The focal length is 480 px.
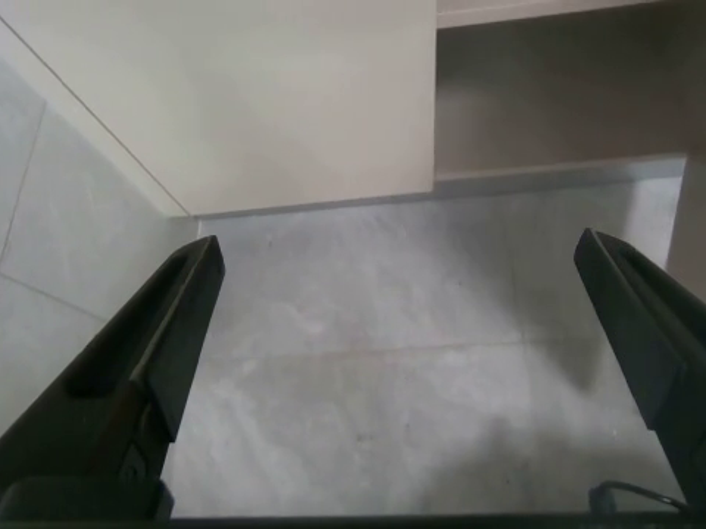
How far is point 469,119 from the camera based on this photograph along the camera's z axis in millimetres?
720

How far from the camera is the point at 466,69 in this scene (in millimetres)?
751

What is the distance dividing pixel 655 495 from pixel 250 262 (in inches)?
28.48

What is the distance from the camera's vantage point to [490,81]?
0.74m

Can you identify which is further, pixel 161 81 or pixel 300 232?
pixel 300 232

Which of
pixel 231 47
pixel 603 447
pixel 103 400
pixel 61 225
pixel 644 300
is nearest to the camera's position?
pixel 103 400

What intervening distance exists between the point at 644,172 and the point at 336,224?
531 mm

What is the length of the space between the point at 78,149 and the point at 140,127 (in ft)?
0.28

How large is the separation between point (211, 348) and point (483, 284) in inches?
18.82

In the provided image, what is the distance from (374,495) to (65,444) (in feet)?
2.42

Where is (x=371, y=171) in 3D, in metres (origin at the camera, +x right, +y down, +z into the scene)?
(0.027, -0.131, 0.676)

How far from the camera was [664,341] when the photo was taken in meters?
0.09

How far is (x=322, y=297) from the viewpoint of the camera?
2.753ft

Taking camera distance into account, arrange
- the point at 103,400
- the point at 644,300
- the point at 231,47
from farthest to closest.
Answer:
the point at 231,47 > the point at 644,300 > the point at 103,400

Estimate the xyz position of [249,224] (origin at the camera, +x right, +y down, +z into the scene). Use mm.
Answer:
(-190, -75, 895)

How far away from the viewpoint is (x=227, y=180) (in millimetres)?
694

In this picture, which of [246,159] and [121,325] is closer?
[121,325]

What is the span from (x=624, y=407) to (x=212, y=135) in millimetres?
718

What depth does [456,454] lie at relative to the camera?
2.414 ft

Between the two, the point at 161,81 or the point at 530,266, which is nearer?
the point at 161,81

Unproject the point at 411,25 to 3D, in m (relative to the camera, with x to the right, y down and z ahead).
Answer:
(0.056, -0.228, 0.459)

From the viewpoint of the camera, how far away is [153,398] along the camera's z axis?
8.7cm

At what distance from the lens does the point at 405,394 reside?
774 millimetres
